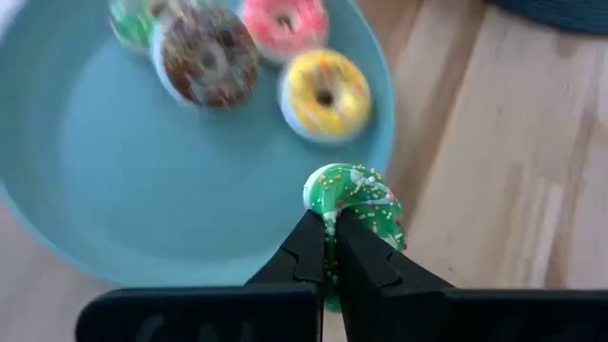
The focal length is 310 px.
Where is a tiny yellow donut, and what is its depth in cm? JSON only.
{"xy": [324, 98], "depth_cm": 15.5}
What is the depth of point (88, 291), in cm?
13.5
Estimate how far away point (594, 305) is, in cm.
3.6
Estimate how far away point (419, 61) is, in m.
0.194
